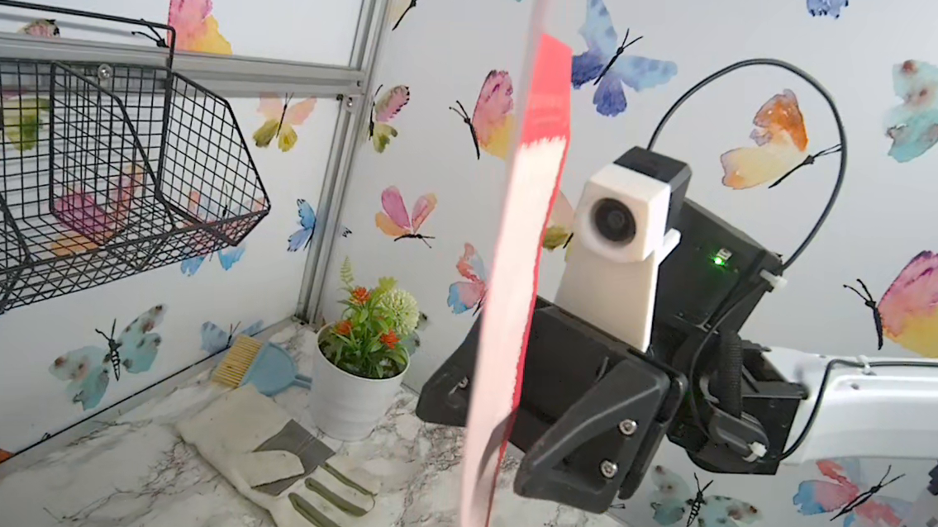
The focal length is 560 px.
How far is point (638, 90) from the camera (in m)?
0.704
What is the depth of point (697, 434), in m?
0.308
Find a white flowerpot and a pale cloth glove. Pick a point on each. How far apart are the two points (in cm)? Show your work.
White flowerpot: at (347, 401), depth ≈ 72.0 cm
Pale cloth glove: at (314, 494), depth ≈ 66.4 cm
Gap in the image plane ≈ 9.9 cm
Depth gap = 72.0 − 66.4 = 5.6 cm
Straight-line distance = √(gap in the image plane² + depth gap²) = √(9.9² + 5.6²) = 11.4 cm
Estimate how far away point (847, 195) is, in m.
0.643
